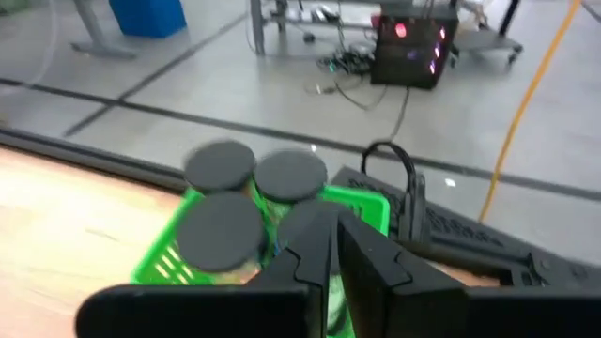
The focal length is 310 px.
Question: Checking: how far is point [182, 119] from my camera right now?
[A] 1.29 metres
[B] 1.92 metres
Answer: [B] 1.92 metres

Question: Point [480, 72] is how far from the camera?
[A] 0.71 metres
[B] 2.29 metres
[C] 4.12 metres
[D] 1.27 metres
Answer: [B] 2.29 metres

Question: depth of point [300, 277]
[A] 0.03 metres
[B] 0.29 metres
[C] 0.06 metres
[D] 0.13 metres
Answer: [C] 0.06 metres

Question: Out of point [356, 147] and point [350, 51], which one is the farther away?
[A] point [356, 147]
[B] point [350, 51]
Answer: [B] point [350, 51]

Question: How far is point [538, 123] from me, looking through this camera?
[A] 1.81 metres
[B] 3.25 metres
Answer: [A] 1.81 metres

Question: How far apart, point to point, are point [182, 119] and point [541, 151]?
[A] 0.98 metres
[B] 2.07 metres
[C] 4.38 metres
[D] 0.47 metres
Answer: [B] 2.07 metres

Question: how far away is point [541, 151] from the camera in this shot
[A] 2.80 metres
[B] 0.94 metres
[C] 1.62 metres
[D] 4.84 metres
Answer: [C] 1.62 metres

